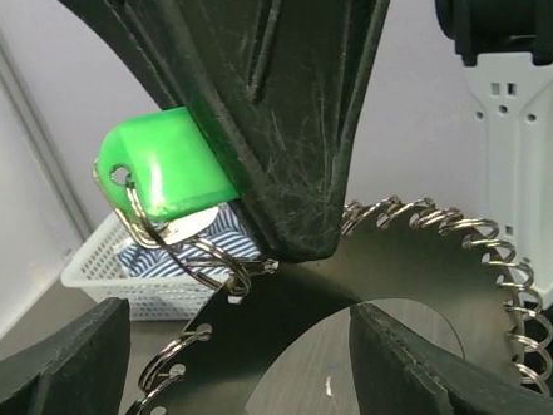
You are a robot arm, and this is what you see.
In a per-half count of items, which half's total, right or left, does the basket at pixel column 167, row 299 not add to?
right

If the camera pans left, does the blue-and-white striped cloth at pixel column 148, row 263 leave the frame later or earlier than whatever is at the centre right now?
later

